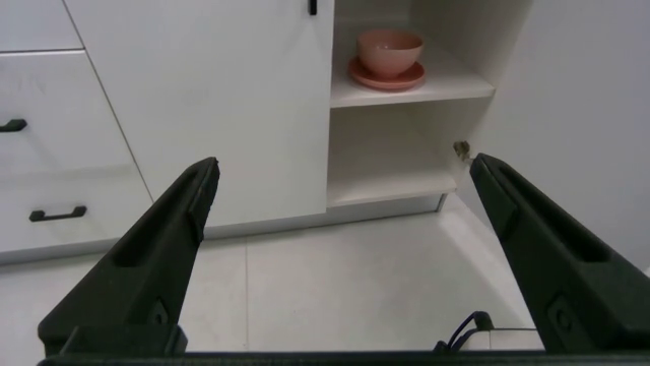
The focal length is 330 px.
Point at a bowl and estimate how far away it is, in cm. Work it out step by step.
Location: (387, 61)
Edges: (359, 53), (419, 53)
Size in the image = 419 − 359 = 60 px
Physical size ≈ 12.3 cm
Distance from the camera = focal length × physical size / size in the image = 330 × 12.3 / 60 = 67.7 cm
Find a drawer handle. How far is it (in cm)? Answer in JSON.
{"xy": [37, 217], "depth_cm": 65.9}
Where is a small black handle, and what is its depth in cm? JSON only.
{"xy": [14, 126], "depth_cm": 53.3}
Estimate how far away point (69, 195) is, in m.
0.65
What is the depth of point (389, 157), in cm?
92.1
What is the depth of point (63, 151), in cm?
59.1
